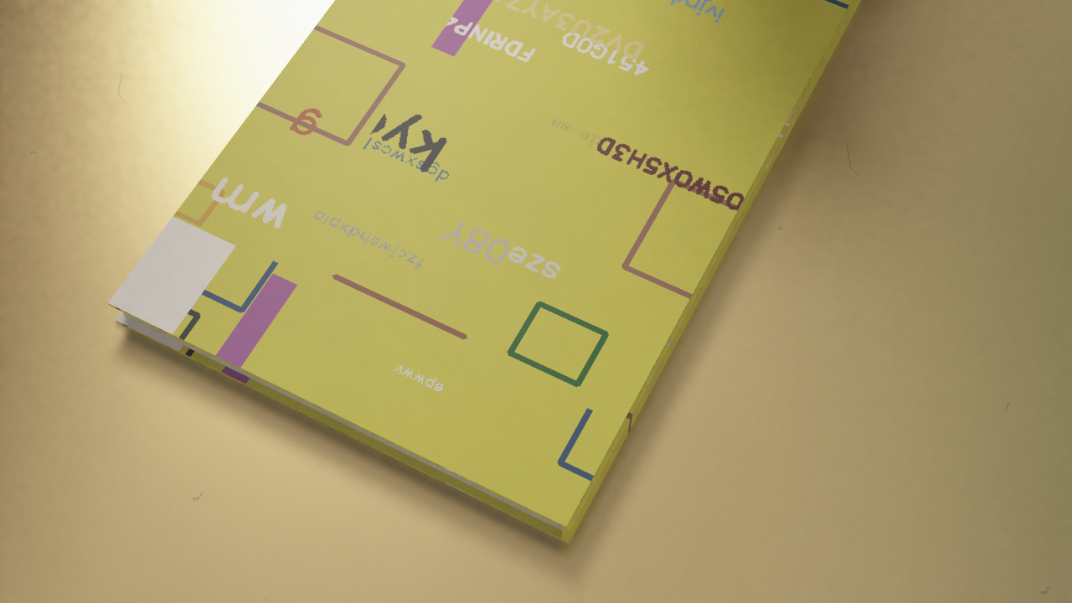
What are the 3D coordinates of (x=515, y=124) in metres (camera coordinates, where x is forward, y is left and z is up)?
(0.438, 0.006, 0.048)

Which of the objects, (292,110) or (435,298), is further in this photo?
(292,110)

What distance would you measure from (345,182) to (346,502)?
88mm

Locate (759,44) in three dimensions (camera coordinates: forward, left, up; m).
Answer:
(0.452, -0.063, 0.072)

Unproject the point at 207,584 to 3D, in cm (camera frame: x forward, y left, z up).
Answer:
(38.3, 7.8, -6.7)

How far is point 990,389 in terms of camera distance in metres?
0.411

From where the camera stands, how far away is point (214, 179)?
42.8cm

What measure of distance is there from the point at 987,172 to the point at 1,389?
27.0 cm

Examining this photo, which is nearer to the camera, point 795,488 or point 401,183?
point 795,488

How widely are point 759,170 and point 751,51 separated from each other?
40mm

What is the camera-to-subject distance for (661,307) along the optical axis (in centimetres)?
41.0

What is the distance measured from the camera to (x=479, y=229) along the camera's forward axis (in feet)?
1.381

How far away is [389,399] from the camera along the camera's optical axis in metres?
0.396

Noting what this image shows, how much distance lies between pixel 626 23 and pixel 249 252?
127 mm

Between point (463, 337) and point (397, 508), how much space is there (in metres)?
0.046

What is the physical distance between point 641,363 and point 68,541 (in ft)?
0.481

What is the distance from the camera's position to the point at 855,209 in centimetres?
43.8

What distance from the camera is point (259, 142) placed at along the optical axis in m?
0.434

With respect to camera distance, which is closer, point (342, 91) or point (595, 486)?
point (595, 486)

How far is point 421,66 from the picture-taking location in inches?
17.61

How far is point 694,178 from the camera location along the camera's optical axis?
0.430m
